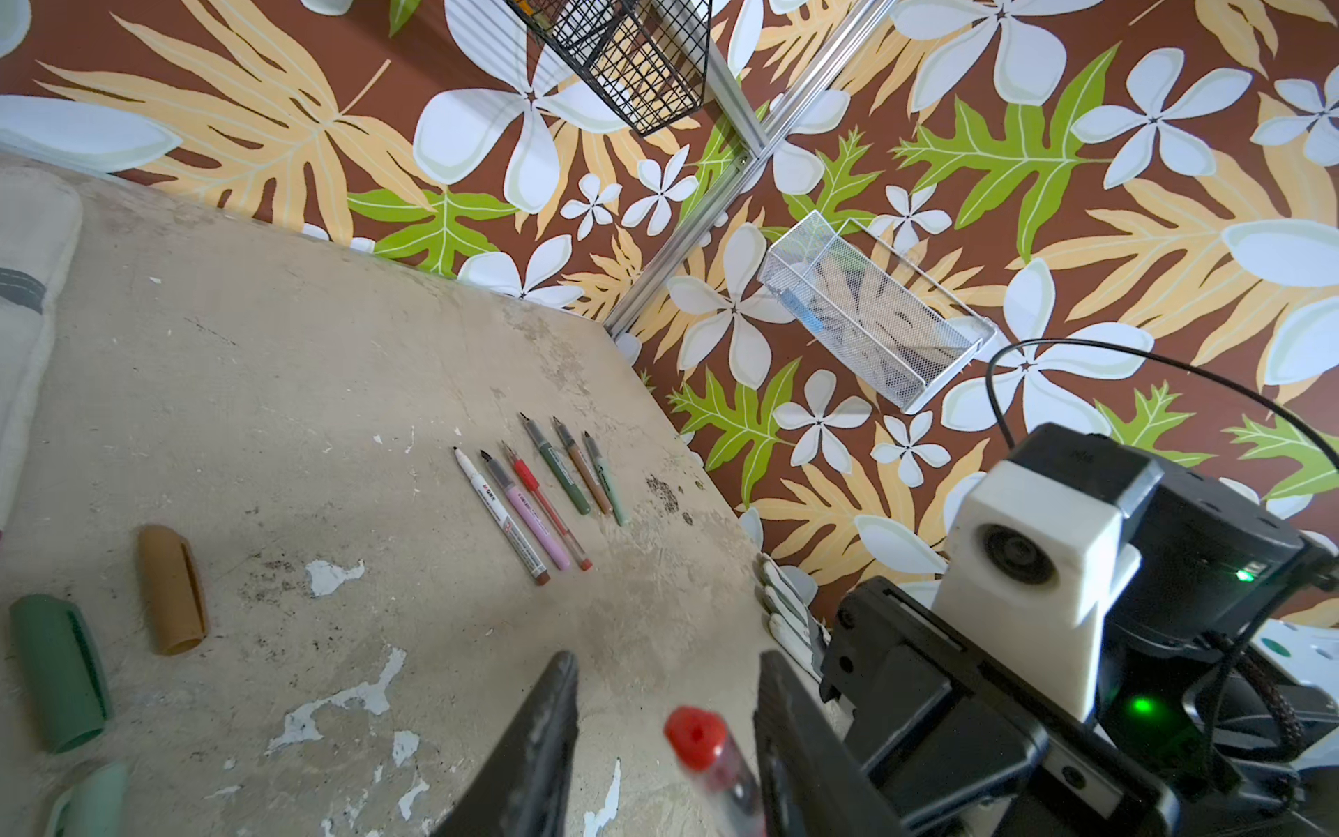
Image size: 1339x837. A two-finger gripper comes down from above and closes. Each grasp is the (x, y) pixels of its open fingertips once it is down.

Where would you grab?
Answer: [[107, 603], [229, 576]]

